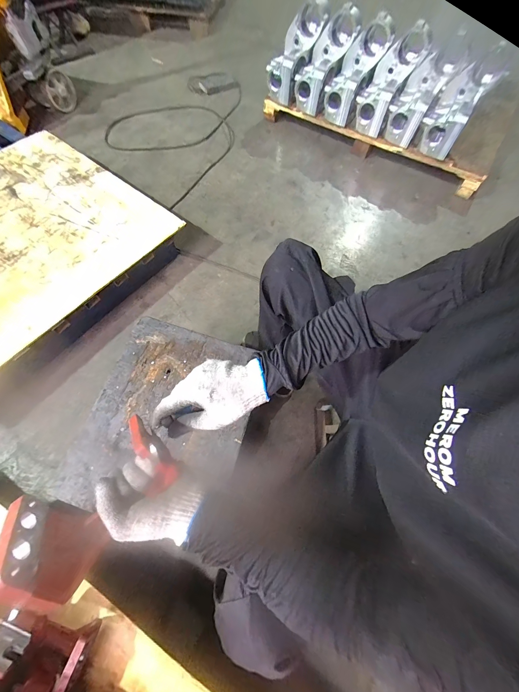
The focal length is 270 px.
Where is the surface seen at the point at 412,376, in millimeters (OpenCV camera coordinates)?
(203, 40, 356)

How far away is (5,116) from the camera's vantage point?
4.327 ft

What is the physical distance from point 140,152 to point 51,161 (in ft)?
1.390

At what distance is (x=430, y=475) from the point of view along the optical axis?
0.906 feet

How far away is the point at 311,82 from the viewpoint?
129.7cm

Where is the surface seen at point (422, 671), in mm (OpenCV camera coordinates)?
(132, 264, 218)

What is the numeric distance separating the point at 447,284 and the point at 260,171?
1.367 m

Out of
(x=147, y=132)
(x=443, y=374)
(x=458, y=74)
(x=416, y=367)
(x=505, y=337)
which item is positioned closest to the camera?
(x=505, y=337)

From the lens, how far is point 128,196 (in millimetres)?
1035

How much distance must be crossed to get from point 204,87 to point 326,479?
7.380ft

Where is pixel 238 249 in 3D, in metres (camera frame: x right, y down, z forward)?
(-0.090, -0.415, 1.161)

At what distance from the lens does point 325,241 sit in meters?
1.194

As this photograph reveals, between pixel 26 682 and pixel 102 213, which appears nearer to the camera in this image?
pixel 26 682

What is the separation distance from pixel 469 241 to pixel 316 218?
807 mm

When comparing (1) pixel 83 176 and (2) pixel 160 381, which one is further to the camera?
(1) pixel 83 176

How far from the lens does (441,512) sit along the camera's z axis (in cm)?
25.3

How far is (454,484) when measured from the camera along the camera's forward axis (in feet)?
0.803

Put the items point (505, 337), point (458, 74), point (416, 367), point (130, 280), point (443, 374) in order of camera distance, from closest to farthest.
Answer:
point (505, 337)
point (443, 374)
point (416, 367)
point (130, 280)
point (458, 74)

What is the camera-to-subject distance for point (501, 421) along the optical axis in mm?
213

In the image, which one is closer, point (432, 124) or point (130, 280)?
point (130, 280)

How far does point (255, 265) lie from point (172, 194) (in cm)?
60.2

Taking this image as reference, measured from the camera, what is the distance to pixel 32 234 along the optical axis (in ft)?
3.154

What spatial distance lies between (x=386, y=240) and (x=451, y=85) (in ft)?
2.173
